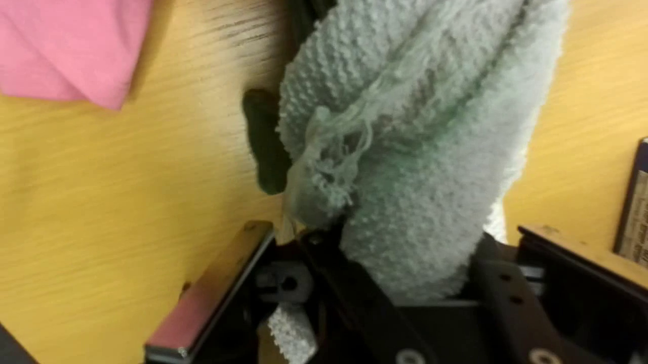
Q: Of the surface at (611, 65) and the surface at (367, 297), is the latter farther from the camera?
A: No.
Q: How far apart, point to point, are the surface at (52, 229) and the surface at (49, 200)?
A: Approximately 0.023 metres.
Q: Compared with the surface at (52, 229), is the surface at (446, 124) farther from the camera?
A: No.
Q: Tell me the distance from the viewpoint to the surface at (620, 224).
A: Approximately 0.303 metres.
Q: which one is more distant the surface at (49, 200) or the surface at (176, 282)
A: The surface at (176, 282).
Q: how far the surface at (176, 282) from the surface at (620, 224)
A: Approximately 0.359 metres.
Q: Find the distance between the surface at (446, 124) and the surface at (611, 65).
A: Approximately 0.223 metres.
